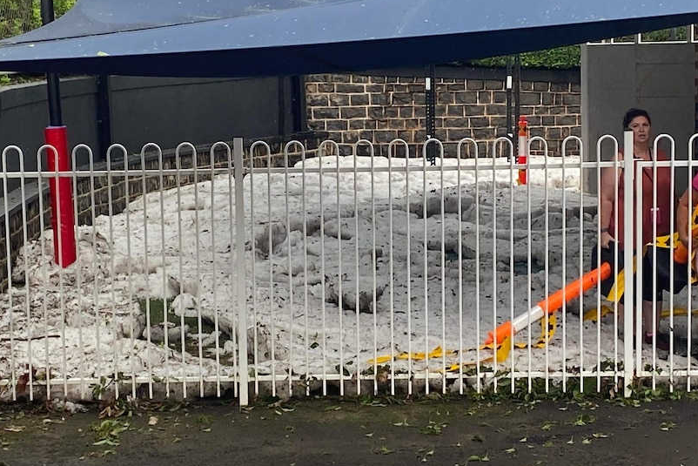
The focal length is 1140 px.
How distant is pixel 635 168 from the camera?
664 centimetres

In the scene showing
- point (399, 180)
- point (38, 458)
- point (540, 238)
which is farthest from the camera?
point (399, 180)

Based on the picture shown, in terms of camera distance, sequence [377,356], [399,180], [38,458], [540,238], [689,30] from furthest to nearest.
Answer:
[399,180] > [689,30] > [540,238] > [377,356] > [38,458]

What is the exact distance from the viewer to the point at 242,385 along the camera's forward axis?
656 centimetres

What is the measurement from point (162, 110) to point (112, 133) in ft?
5.07

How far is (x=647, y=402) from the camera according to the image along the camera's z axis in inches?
256

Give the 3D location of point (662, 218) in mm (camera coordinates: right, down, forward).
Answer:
(2027, -96, 7335)

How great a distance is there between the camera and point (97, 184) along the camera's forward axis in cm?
1325

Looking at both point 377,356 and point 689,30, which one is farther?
point 689,30

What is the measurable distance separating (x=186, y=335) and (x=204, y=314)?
0.25 m

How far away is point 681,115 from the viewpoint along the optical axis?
1308 cm

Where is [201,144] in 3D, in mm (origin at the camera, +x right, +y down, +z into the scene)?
(-2141, -1289, 16540)

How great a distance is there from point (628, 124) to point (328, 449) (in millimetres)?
2906

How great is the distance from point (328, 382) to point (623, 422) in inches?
67.2

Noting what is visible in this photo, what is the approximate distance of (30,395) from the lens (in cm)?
657

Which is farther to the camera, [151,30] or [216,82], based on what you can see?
[216,82]

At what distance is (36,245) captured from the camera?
10.1 meters

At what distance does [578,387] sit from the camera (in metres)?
6.65

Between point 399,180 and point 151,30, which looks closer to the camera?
point 151,30

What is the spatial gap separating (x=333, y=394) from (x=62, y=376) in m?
1.60

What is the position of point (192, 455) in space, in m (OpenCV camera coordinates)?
(-0.80, 1.13, 5.80)

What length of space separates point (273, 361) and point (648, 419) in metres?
2.13

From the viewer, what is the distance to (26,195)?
10.4 metres
